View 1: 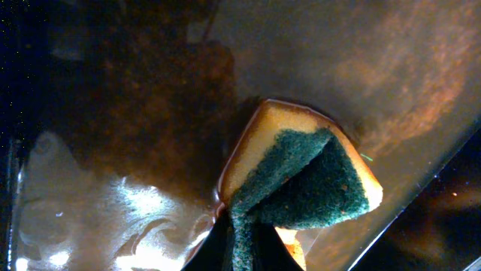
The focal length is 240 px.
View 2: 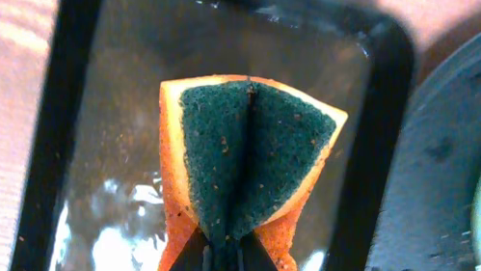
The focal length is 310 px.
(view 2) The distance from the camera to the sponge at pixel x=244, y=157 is 85 mm.
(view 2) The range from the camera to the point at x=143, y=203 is 192 mm.
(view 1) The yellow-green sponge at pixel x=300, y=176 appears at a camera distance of 90 mm.
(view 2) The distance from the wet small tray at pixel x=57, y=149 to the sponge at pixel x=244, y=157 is 132 mm.
